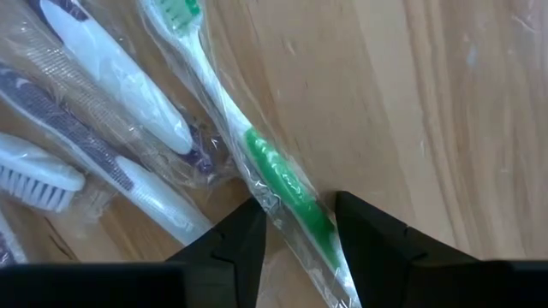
Tell me whether the green-and-white toothbrush at <275, 167> sits left of the fingers. Answer: yes
